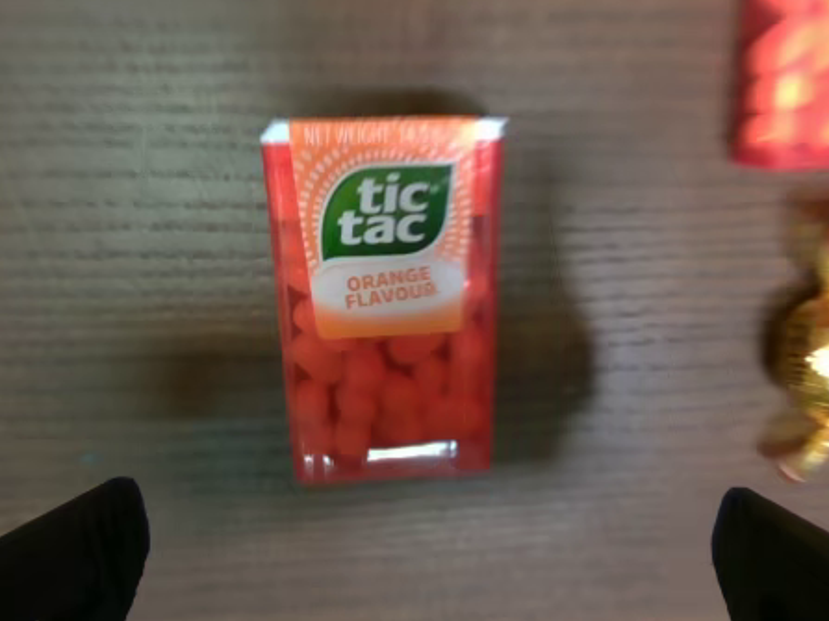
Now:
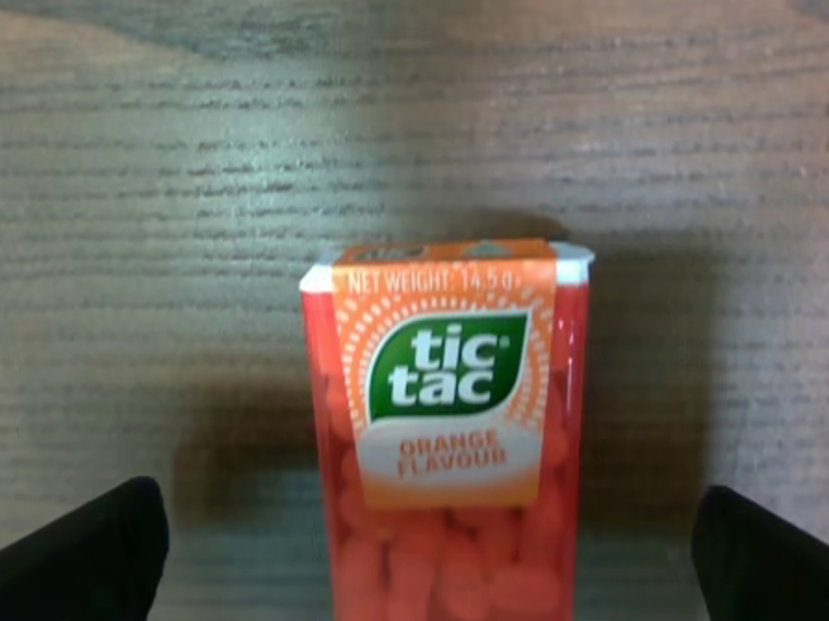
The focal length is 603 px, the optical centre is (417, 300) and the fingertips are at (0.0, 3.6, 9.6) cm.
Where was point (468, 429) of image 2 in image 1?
[404, 265]
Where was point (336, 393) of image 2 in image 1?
[293, 237]
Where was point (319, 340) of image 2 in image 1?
[278, 188]
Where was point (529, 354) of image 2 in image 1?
[454, 200]
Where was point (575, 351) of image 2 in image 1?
[492, 198]
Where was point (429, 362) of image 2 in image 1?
[372, 207]
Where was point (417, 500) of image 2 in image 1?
[362, 327]
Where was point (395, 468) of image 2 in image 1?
[344, 301]
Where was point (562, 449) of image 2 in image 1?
[481, 284]
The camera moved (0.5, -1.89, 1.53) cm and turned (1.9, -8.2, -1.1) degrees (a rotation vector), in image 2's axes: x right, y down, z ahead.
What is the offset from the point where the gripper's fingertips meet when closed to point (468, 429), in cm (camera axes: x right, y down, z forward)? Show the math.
In image 1: (404, 265)
Lens distortion: small
With the camera's turn undone = (404, 265) rotated by (-1.9, 8.2, 1.1) degrees = (491, 285)
Shift in y = 285 - 429 = -144 px
Pixels from centre = 285 - 300 = -15 px
Depth = (focal length * move down - pixels from centre * move ahead) / shift = (603 * (-1.89) - (-15) * 1.53) / (-144) = (-1139.67 - (-22.95)) / (-144) = -1116.72 / (-144) = 7.8 cm
Right of the camera = (x - centre x) * depth / focal length = (468 - 417) * 7.8 / 603 = 0.7 cm
Down from the camera = (y - centre y) * depth / focal length = (429 - 300) * 7.8 / 603 = 1.7 cm
Offset = (right, down, depth) - fingertips = (0.7, 1.7, 7.8) - (0.0, 3.6, 9.6) = (0.7, -1.9, -1.8) cm
Is that point where the fingertips would close? no
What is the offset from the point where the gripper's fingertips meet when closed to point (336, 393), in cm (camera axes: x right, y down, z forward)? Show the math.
In image 1: (293, 237)
Lens distortion: small
With the camera's turn undone = (293, 237) rotated by (-1.9, 8.2, 1.1) degrees = (382, 257)
Shift in y = 257 - 393 = -136 px
Pixels from centre = 257 - 300 = -43 px
Depth = (focal length * move down - pixels from centre * move ahead) / shift = (603 * (-1.89) - (-43) * 1.53) / (-136) = (-1139.67 - (-65.79)) / (-136) = -1073.88 / (-136) = 7.9 cm
Right of the camera = (x - centre x) * depth / focal length = (336 - 417) * 7.9 / 603 = -1.1 cm
Down from the camera = (y - centre y) * depth / focal length = (393 - 300) * 7.9 / 603 = 1.2 cm
Offset = (right, down, depth) - fingertips = (-1.1, 1.2, 7.9) - (0.0, 3.6, 9.6) = (-1.1, -2.4, -1.7) cm
Is that point where the fingertips would close? no
